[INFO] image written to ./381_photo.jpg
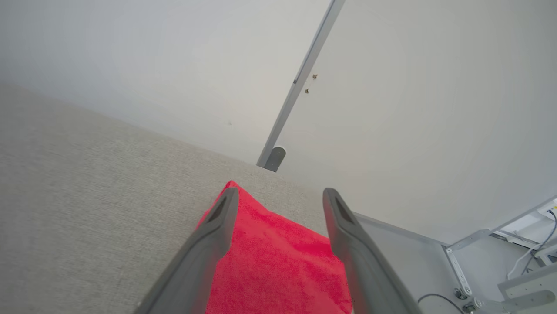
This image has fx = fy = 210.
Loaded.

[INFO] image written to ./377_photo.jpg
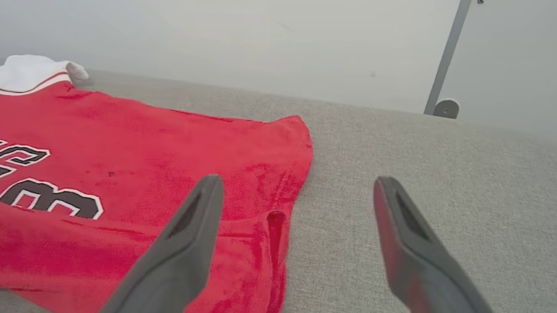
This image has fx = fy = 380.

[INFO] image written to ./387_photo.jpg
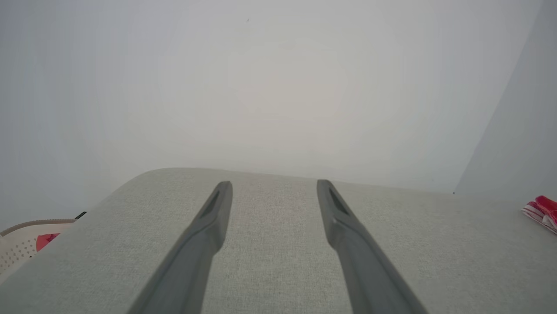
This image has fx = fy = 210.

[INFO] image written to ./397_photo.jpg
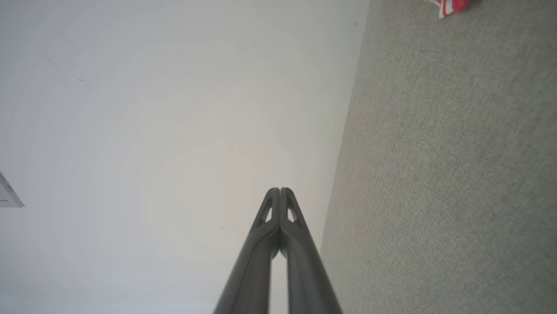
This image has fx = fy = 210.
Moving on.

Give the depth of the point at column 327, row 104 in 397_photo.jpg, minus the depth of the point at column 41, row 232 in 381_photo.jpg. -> 13.9 in.
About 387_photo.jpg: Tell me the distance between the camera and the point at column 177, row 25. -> 18.5 in.
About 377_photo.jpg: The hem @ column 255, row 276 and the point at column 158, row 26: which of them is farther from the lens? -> The point at column 158, row 26.
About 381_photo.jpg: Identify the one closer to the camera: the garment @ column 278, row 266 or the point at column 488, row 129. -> The garment @ column 278, row 266.
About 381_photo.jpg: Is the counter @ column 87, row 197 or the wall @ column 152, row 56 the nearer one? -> The counter.
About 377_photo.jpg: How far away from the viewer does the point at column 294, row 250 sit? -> 11.1 in.
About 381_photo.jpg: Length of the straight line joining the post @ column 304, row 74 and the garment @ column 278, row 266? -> 15.3 in.
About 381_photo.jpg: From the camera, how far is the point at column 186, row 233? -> 10.0 in.
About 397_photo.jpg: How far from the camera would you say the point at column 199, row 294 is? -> 31.1 in.
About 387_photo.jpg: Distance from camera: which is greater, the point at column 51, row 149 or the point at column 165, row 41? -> The point at column 51, row 149.
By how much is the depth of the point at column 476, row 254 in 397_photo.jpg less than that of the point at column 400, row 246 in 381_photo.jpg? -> 30.6 in.
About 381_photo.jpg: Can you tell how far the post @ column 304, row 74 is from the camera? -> 18.6 in.
